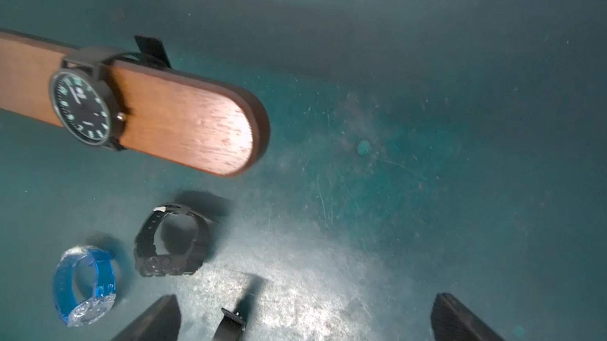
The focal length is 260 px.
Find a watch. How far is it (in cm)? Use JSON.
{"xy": [167, 264], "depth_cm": 24.8}
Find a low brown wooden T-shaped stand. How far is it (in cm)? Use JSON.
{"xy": [196, 122], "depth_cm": 13.9}
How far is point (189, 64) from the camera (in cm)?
31.8
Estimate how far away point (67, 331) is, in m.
0.318
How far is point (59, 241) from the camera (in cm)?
32.9
